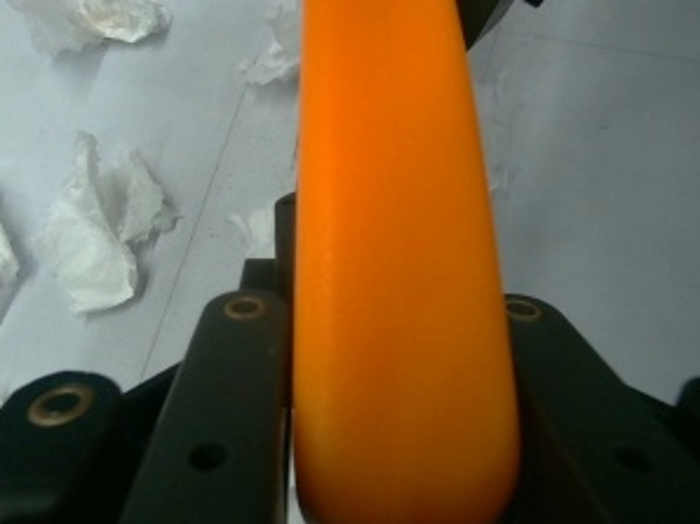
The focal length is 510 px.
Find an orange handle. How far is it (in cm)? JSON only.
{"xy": [407, 440], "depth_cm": 6.5}
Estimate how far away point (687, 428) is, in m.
0.06
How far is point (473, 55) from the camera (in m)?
0.20
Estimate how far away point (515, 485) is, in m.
0.07
